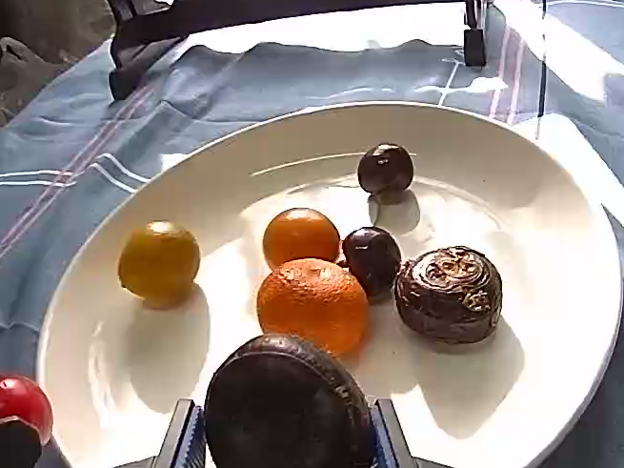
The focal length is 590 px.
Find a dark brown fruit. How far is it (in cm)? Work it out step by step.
Location: (450, 293)
Endpoints: (394, 295), (502, 295)
Size in the image = 502 - 394 = 108 px
True size ≈ 4.3 cm
Depth = focal length · true size / size in the image = 590 · 4.3 / 108 = 23.5 cm
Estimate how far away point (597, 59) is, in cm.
38.2
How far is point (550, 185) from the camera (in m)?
0.254
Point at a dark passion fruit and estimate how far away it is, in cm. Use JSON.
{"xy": [285, 417], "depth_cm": 11.0}
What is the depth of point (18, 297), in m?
0.338
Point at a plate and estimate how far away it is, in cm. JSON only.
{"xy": [486, 409], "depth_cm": 20.4}
